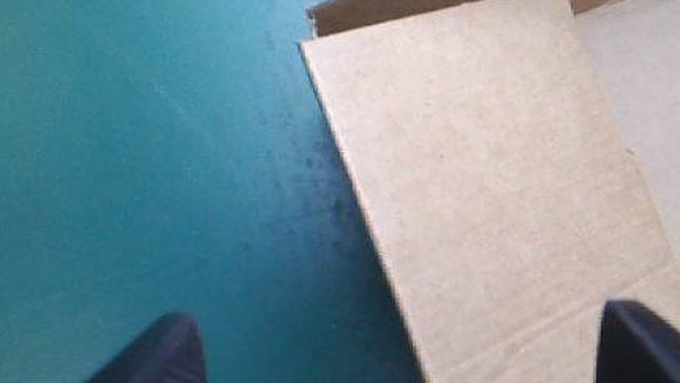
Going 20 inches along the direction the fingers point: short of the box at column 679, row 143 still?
No.
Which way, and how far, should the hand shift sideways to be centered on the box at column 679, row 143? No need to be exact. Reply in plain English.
Measured sideways from the fingers, the position of the box at column 679, row 143 is 0.12 metres right.
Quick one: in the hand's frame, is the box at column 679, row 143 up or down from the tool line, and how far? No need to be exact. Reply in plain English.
The up/down move of the end effector in its own frame that lines it up with the box at column 679, row 143 is 0.04 metres down.
